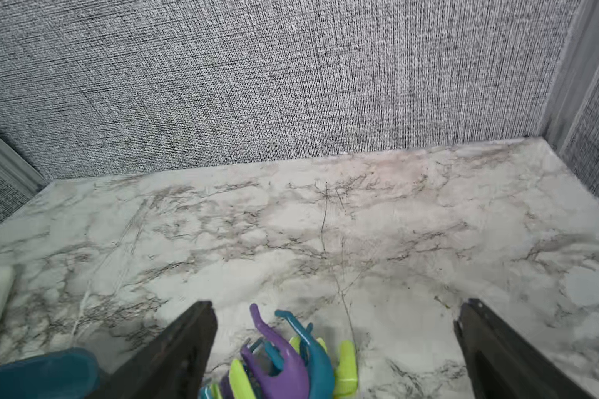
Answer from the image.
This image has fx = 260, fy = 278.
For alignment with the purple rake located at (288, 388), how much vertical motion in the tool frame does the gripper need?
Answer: I'd say 18.7 cm down.
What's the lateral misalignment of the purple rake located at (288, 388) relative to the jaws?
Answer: 4.6 cm left, approximately.
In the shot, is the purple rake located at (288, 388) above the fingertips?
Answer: No.
